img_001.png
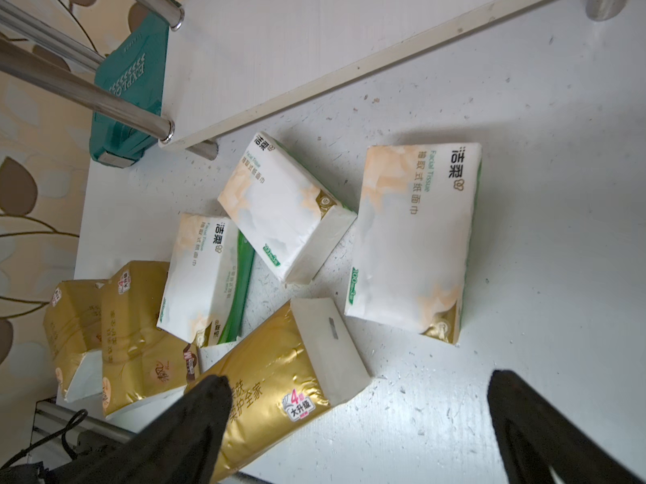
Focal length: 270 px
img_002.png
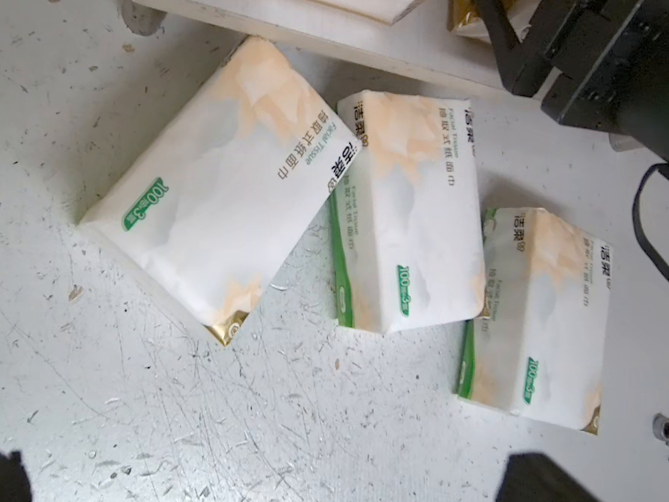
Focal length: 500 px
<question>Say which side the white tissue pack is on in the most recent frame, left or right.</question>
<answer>Left</answer>
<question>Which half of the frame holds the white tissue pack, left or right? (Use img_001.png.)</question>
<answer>Right</answer>
